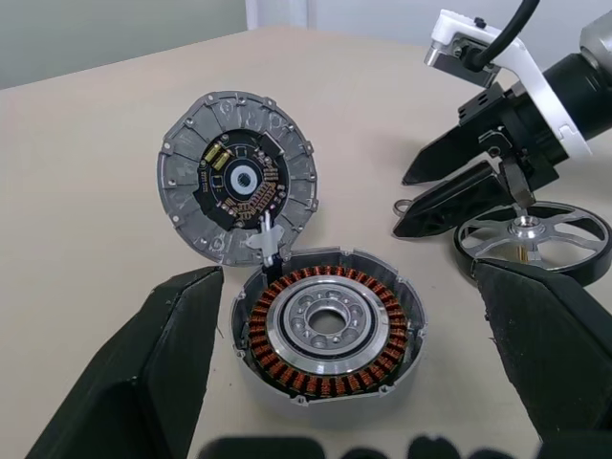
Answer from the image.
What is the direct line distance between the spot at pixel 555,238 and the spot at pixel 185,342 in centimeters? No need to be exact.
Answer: 19 cm
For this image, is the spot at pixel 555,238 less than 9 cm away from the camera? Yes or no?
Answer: no
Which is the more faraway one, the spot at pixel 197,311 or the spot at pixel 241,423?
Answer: the spot at pixel 241,423
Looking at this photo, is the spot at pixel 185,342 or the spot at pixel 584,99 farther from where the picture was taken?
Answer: the spot at pixel 584,99
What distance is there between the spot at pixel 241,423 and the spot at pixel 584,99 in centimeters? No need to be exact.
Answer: 22 cm
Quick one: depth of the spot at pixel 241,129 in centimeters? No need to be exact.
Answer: 18 cm
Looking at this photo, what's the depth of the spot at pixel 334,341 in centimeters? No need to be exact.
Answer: 15 cm
